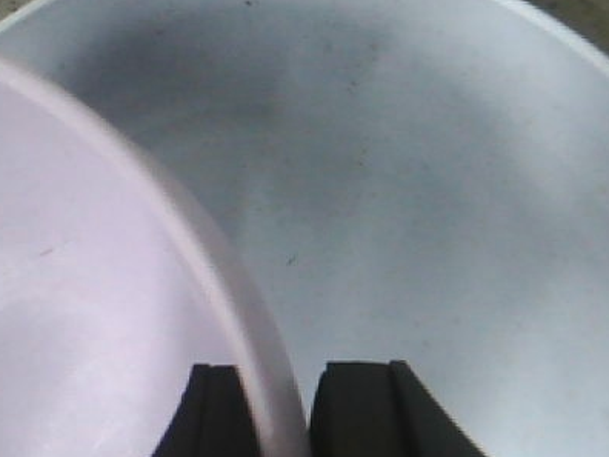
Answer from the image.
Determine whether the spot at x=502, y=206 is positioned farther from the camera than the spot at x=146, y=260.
yes
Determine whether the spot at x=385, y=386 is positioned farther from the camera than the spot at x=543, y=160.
no
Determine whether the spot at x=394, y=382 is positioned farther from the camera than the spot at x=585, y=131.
no
